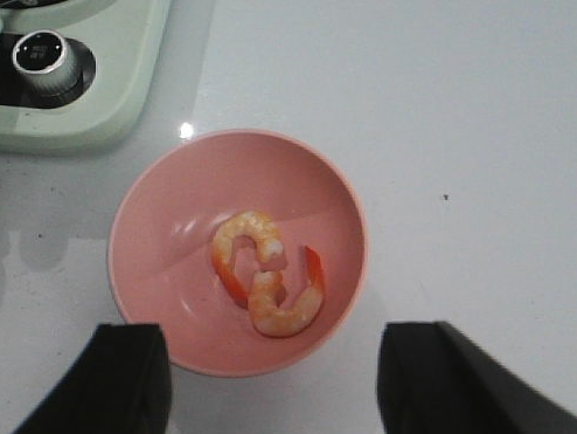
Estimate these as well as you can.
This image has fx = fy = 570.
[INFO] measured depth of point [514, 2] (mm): 426
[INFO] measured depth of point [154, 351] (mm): 102
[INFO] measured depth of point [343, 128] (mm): 388
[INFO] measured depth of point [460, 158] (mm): 376
